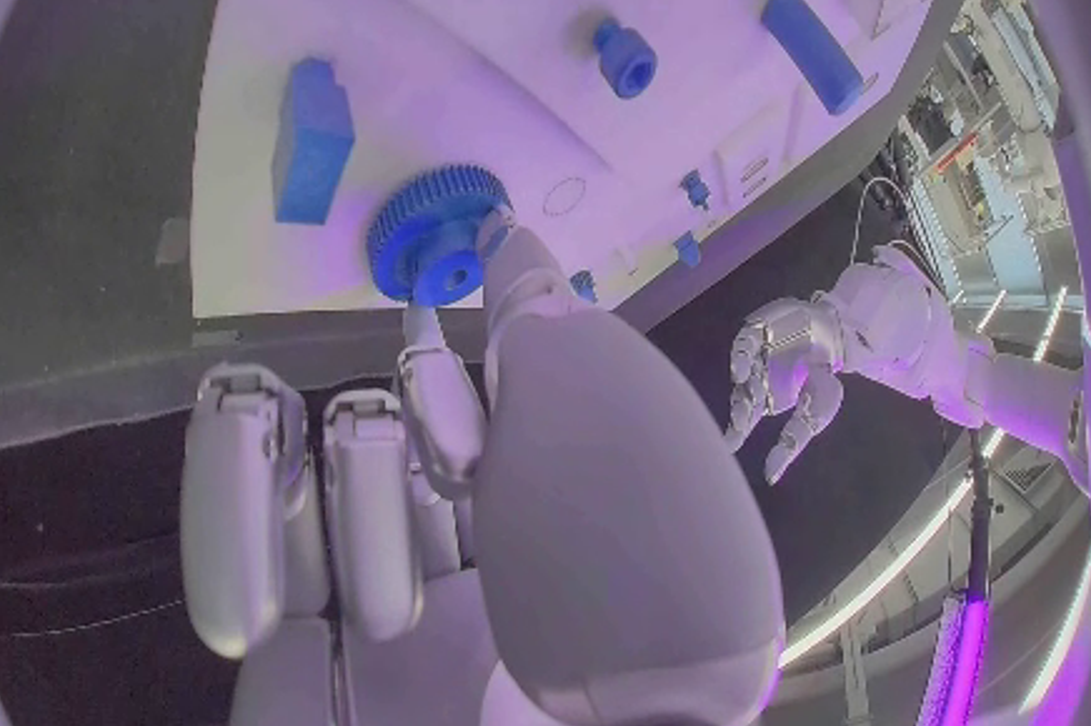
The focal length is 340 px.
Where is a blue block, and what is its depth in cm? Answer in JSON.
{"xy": [316, 138], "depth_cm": 5.3}
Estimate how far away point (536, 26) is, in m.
0.068
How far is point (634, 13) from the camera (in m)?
0.073
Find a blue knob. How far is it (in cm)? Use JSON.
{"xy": [626, 58], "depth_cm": 6.8}
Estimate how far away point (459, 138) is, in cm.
10.2
